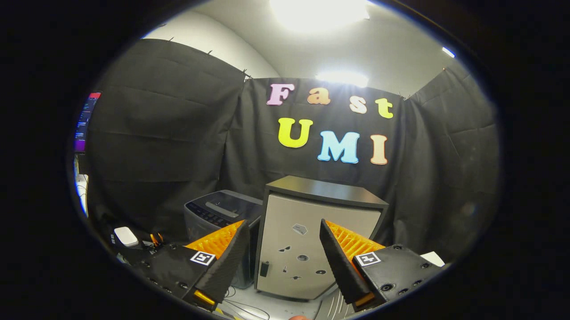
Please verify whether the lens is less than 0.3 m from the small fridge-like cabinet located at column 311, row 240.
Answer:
no
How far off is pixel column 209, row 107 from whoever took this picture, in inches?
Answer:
Approximately 42.4 in.
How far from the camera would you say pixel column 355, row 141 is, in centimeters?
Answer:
The camera is 119.6 cm from pixel column 355, row 141.
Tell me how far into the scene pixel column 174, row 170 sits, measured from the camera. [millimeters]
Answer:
Its depth is about 873 mm.
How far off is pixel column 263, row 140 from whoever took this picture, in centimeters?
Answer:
Around 133.2 cm.
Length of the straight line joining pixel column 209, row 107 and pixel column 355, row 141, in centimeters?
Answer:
137.2 cm
